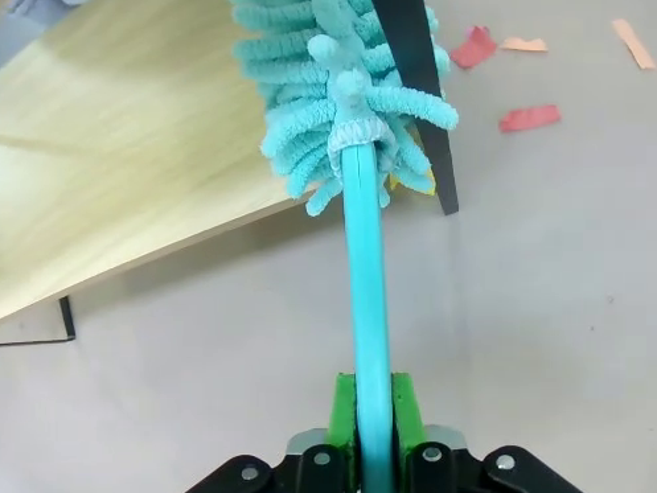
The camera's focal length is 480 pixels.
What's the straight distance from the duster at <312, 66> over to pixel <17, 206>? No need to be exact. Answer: The distance is about 0.25 m.
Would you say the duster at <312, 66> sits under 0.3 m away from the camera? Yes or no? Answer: yes
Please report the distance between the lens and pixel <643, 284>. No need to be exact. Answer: It's roughly 0.31 m from the lens.
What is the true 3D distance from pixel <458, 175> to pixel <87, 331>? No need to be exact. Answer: It comes to 0.39 m.
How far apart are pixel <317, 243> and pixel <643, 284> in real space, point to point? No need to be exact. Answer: They're about 0.26 m apart.
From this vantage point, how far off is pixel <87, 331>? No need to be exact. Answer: I'd estimate 0.45 m.
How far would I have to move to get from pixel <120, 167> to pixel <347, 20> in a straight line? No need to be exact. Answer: I'd say 0.18 m.
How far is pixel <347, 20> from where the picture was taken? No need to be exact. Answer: The depth is 0.13 m.
